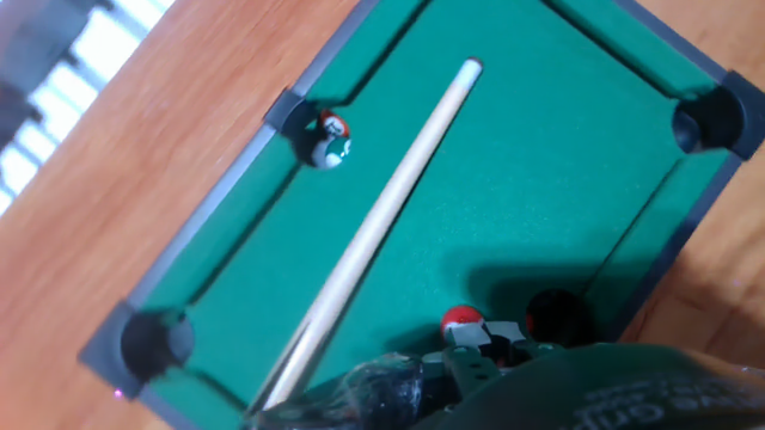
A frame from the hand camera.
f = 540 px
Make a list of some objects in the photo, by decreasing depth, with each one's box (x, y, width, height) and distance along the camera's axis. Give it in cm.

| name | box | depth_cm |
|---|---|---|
| striped billiard ball | [312, 135, 39, 35] | 34.6 |
| miniature green pool table | [80, 0, 685, 429] | 32.3 |
| wooden cue stick | [258, 57, 225, 353] | 28.4 |

